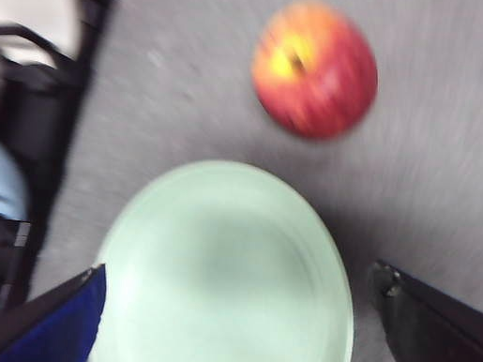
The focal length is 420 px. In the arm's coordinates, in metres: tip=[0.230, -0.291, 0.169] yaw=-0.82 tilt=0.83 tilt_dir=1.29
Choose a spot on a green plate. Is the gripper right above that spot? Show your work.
Green plate: pixel (227, 320)
Where the gripper would land: (368, 305)
Error right in the image ~ -0.100 m
Error up in the image ~ -0.007 m
Image right, in the arm's axes = (cos(yaw), sin(yaw)) = (cos(-0.82), sin(-0.82)) = (0.682, -0.731)
Image up, in the arm's axes = (-sin(yaw), cos(yaw)) = (0.731, 0.682)
Move = error right * image right + error up * image up = -0.100 * (0.682, -0.731) + (-0.007) * (0.731, 0.682) = (-0.073, 0.068) m
Target = tip + move = (0.230, -0.291) + (-0.073, 0.068) = (0.157, -0.223) m
Distance to move = sqrt((-0.073)**2 + 0.068**2) = 0.100 m
Lined up (within 0.02 m)? 0.100 >= 0.02, so no
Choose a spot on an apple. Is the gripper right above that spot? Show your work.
Apple: pixel (314, 65)
Where the gripper would land: (368, 305)
Error right in the image ~ 0.002 m
Error up in the image ~ 0.130 m
Image right, in the arm's axes = (cos(yaw), sin(yaw)) = (cos(-0.82), sin(-0.82)) = (0.682, -0.731)
Image up, in the arm's axes = (-sin(yaw), cos(yaw)) = (0.731, 0.682)
Move = error right * image right + error up * image up = 0.002 * (0.682, -0.731) + 0.130 * (0.731, 0.682) = (0.096, 0.087) m
Target = tip + move = (0.230, -0.291) + (0.096, 0.087) = (0.326, -0.204) m
Distance to move = sqrt(0.096**2 + 0.087**2) = 0.130 m
Lined up (within 0.02 m)? 0.130 >= 0.02, so no
